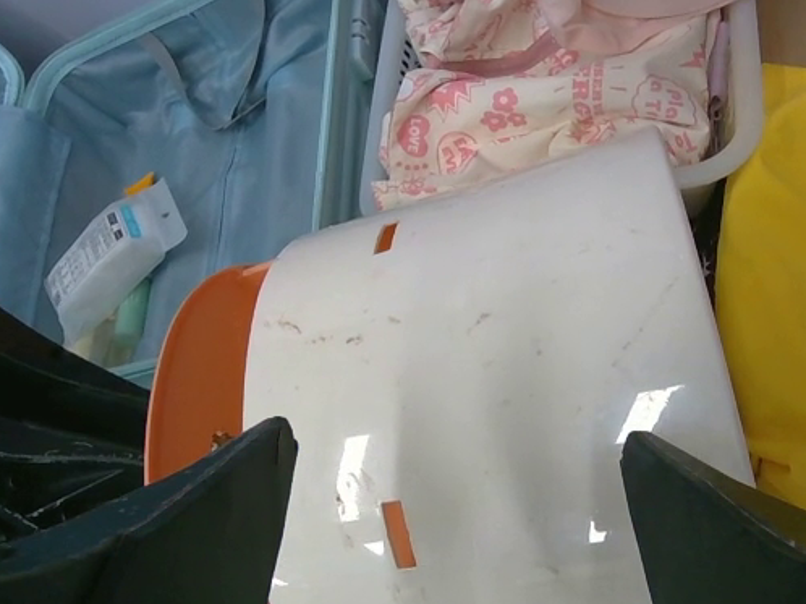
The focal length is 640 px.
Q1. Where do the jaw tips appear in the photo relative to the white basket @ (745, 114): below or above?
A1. Below.

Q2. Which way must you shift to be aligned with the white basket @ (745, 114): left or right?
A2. Right.

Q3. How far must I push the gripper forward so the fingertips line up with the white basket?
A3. Approx. 24.9 cm.

